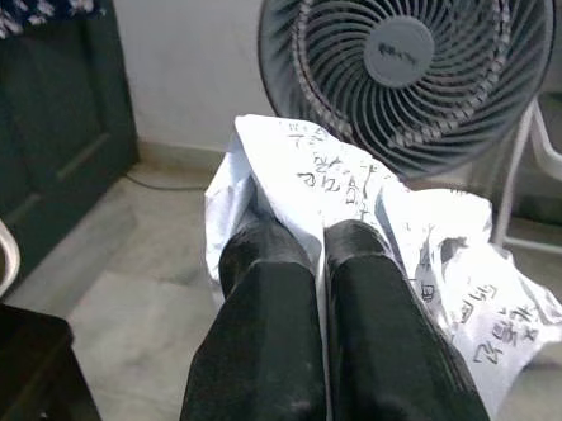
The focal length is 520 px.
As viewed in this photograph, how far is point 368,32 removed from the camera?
457 mm

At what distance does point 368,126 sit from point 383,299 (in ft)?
1.457

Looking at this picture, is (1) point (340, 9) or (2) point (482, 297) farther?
(1) point (340, 9)

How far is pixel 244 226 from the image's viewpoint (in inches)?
3.88

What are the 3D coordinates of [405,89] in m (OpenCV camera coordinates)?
(0.114, -0.111, 0.477)

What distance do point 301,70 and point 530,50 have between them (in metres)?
0.198

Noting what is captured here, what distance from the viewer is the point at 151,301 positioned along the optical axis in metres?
1.109

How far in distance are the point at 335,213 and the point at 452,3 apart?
1.325 ft

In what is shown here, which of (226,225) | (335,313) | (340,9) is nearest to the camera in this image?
(335,313)

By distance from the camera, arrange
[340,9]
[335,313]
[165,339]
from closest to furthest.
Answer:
[335,313], [340,9], [165,339]

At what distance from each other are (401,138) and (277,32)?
0.154m

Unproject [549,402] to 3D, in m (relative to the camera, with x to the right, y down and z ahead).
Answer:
(0.474, 0.340, 0.915)

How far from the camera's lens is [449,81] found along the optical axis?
46.9 cm

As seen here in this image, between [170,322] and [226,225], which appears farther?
[170,322]

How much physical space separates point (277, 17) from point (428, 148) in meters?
0.186

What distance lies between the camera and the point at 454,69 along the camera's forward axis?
0.460 meters

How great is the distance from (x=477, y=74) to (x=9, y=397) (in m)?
0.506

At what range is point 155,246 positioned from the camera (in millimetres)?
1251

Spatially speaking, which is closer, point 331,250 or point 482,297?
point 331,250

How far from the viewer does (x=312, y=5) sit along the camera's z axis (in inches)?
18.00

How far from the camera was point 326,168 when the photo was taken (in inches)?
4.18

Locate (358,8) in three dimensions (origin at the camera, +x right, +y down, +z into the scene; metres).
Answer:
(0.067, -0.175, 0.450)

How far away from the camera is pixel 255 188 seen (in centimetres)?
10.3
